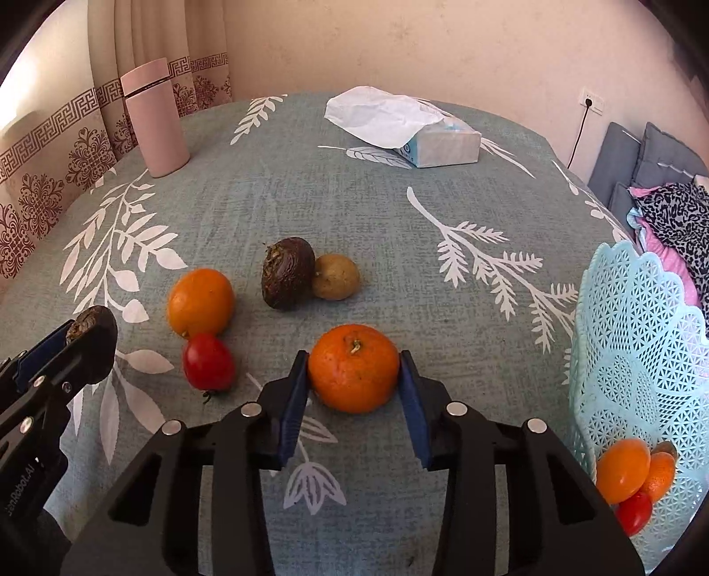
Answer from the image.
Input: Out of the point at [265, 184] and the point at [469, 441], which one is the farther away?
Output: point at [265, 184]
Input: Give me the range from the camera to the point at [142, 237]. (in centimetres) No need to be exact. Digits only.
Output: 19
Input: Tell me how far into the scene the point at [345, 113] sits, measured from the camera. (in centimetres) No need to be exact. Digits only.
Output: 25
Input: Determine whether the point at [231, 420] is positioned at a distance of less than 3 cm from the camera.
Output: nope
